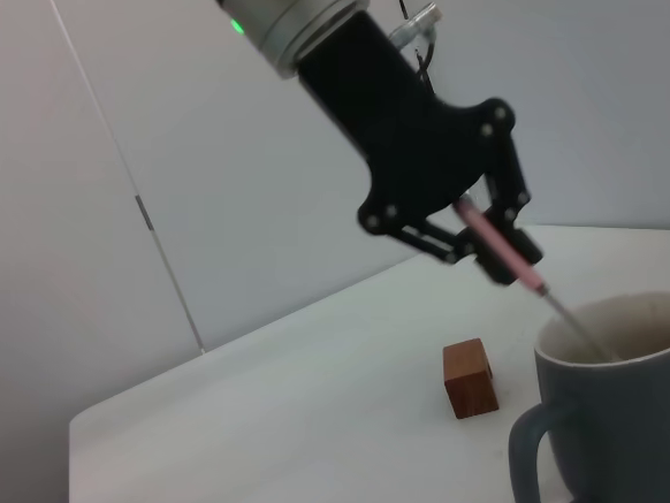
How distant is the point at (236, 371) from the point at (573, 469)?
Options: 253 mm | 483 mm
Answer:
483 mm
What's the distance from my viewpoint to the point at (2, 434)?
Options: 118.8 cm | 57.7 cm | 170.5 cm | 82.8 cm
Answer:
82.8 cm
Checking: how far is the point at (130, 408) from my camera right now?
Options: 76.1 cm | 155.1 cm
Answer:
76.1 cm
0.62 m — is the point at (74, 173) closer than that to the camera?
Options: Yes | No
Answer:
No
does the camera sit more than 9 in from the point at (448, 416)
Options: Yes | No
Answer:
Yes
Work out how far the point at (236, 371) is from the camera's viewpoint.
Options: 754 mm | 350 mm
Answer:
754 mm
